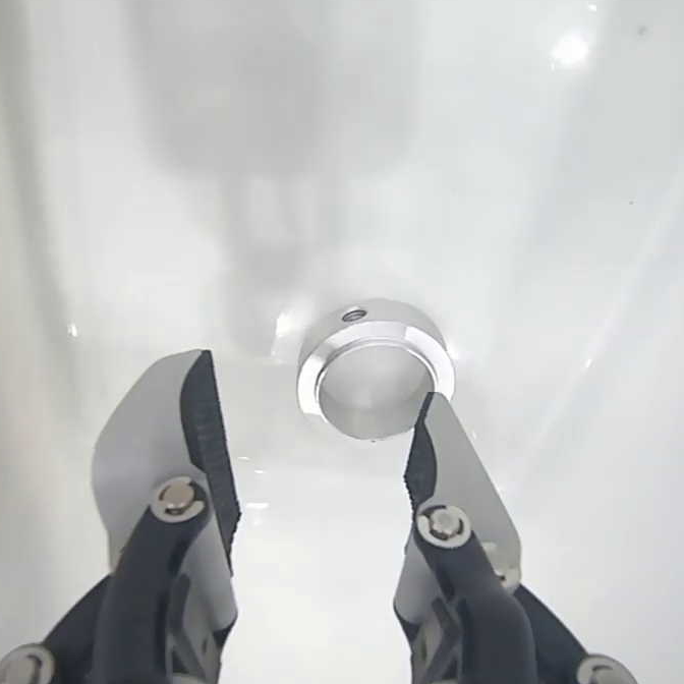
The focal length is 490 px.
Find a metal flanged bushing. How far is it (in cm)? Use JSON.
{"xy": [375, 356], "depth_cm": 15.7}
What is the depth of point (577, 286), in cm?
14.6
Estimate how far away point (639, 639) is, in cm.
29.5
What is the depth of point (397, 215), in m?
0.134
